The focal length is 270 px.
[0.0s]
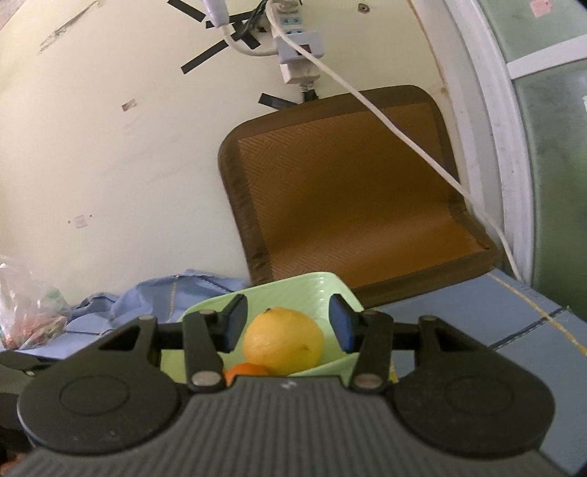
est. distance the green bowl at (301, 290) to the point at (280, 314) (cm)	10.0
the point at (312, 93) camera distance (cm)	38.8
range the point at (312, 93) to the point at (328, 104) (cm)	3.8
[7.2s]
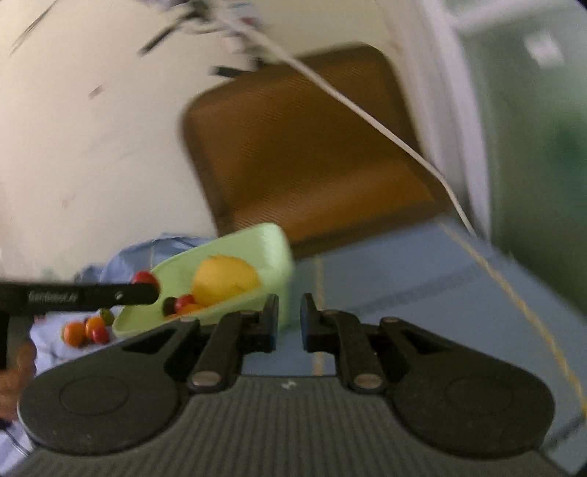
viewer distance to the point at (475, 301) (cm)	16.9
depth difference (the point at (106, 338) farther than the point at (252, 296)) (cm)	9.4
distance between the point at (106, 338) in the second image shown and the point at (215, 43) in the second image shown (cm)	48.2
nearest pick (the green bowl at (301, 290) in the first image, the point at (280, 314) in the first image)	point at (280, 314) in the first image
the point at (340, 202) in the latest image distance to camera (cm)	43.5
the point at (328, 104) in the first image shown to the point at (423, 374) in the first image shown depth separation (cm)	32.0
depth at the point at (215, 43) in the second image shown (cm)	37.0
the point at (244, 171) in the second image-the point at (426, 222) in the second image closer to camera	point at (426, 222) in the second image
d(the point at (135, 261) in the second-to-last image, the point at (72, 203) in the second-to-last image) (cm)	20.7
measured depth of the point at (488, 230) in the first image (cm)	36.8
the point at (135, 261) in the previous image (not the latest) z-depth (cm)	47.4
